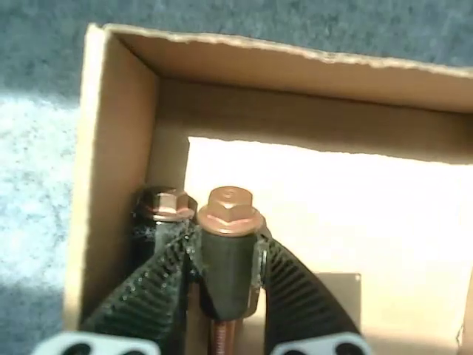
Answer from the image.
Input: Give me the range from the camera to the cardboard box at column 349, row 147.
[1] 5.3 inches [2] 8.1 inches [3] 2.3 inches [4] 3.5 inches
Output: 1
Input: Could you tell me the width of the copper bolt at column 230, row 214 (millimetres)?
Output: 20 millimetres
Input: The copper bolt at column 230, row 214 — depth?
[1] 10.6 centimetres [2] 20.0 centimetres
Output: 1
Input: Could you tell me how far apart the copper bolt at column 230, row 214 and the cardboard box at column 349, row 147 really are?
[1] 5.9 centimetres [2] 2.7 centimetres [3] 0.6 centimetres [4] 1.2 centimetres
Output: 1
